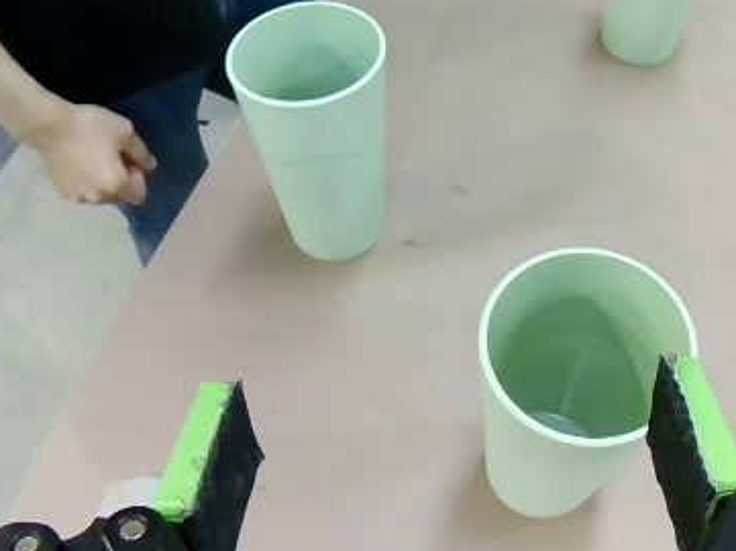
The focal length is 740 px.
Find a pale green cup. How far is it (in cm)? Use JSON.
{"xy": [306, 62], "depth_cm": 44.5}
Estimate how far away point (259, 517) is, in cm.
38.5
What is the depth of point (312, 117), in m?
0.376
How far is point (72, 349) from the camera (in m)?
1.473
